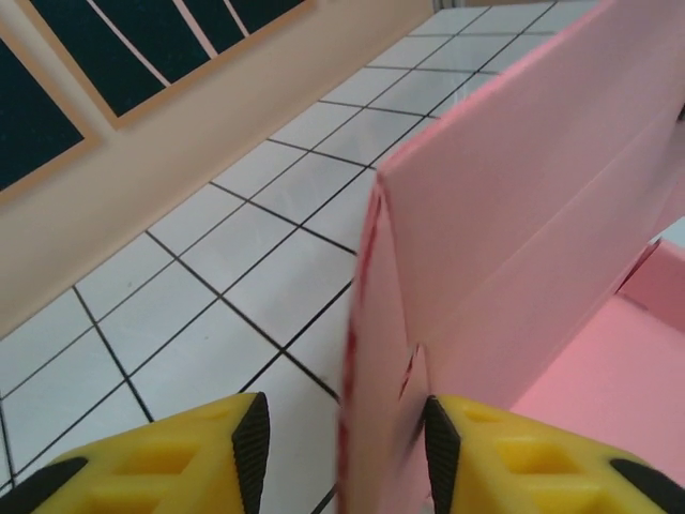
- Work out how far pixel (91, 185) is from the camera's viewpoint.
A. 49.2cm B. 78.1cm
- A
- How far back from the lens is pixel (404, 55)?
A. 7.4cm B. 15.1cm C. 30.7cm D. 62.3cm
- D
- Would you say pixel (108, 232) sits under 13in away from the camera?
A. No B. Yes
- A
